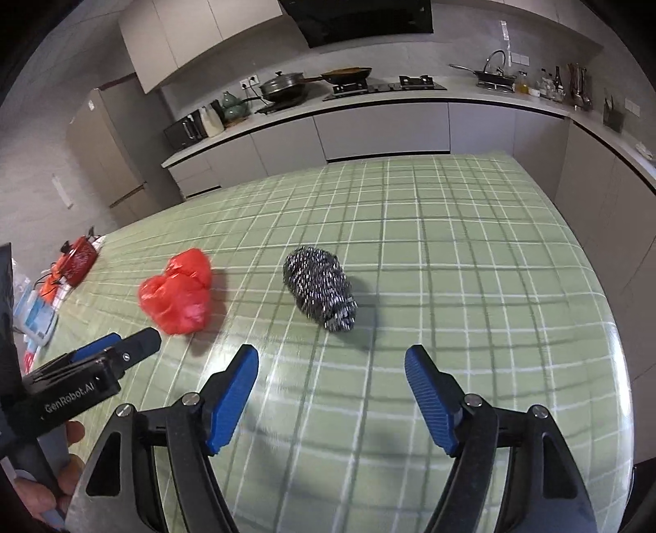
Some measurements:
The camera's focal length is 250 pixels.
Query: Need depth of the spot at pixel x=213, y=207 from the camera. Tell me briefly.
Result: Maybe 41.6 centimetres.
Query: distance from camera to the spot at pixel x=244, y=269? Tell me briefly.
Result: I'd say 27.5 centimetres.
Query: I'd like the distance from the camera to the spot at pixel x=486, y=377. Tell me briefly.
Result: Looks like 14.0 centimetres.
Query: the camera and the scrubber at x=322, y=287 more than 10 centimetres apart? True or false?
Result: true
